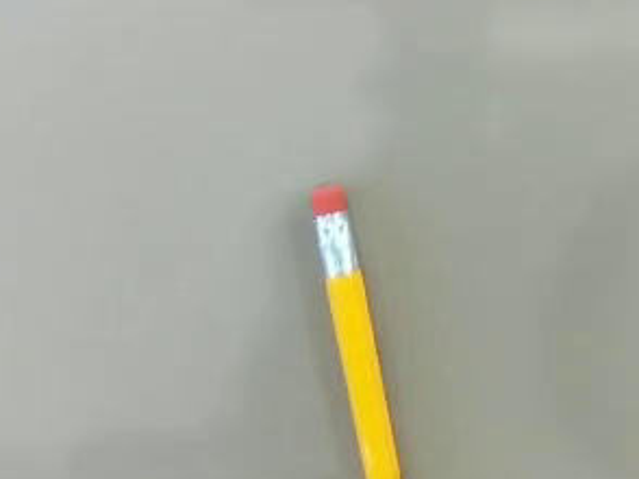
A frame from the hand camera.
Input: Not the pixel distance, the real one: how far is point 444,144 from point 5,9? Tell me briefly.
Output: About 0.10 meters apart.
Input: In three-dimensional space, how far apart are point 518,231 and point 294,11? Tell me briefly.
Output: Just about 0.06 meters.
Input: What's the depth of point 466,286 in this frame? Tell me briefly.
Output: 0.16 meters.
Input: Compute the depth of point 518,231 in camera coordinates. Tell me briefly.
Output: Maybe 0.16 meters.
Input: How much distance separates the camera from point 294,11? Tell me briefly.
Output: I'd estimate 0.16 meters.
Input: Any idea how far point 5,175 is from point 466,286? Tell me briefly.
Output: Around 0.11 meters.
